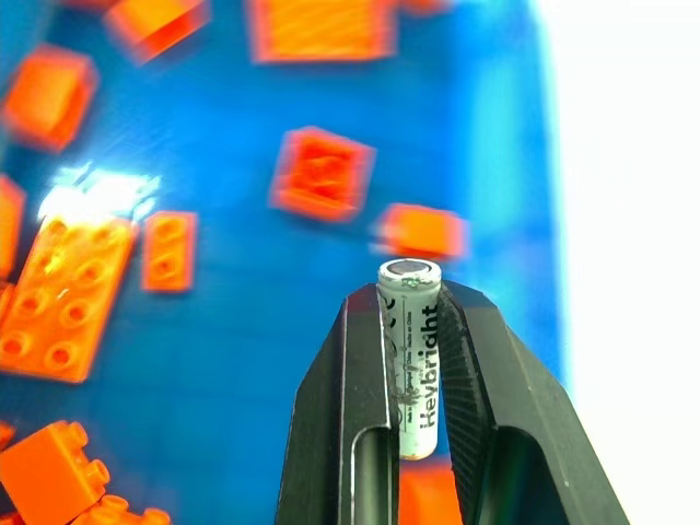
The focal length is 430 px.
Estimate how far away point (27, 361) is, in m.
0.147
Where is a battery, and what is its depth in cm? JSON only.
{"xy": [415, 362], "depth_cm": 10.0}
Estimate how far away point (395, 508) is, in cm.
6.3
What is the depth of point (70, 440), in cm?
14.4
